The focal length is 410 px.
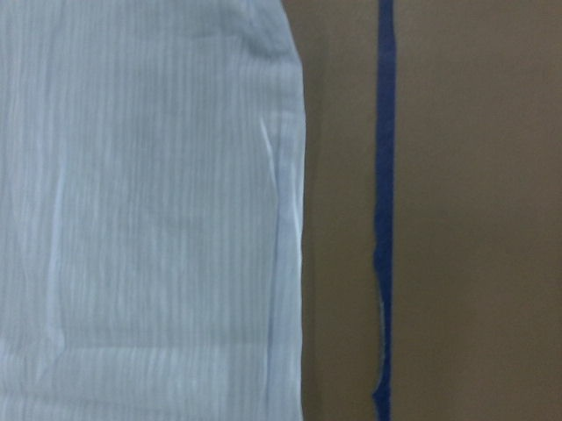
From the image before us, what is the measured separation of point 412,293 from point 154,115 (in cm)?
16.5

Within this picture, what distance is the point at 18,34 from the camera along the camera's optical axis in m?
0.23

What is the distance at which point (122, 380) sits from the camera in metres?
0.21

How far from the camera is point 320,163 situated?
0.700 ft

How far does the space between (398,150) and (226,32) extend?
11.3 cm

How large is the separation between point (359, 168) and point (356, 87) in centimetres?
4.4

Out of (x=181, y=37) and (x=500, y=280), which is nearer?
(x=500, y=280)

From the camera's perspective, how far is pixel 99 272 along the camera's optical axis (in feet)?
0.71

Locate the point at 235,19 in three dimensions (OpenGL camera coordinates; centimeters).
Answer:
(-2.5, 10.4, -22.2)

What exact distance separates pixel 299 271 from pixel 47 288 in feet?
0.44

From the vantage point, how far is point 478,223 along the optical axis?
0.20 meters

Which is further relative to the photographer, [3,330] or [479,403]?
[3,330]

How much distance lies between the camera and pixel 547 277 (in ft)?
0.66

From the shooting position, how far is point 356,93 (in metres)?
0.21

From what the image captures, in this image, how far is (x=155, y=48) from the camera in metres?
0.23

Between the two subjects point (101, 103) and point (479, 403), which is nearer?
point (479, 403)

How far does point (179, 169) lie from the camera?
0.22 metres

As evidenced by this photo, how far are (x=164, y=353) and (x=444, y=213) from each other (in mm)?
161

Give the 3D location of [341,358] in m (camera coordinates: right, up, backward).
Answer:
(0.030, -0.075, -0.204)

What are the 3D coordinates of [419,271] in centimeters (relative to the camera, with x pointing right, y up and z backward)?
(6.9, -3.1, -20.5)

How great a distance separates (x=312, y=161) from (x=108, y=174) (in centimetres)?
11.0
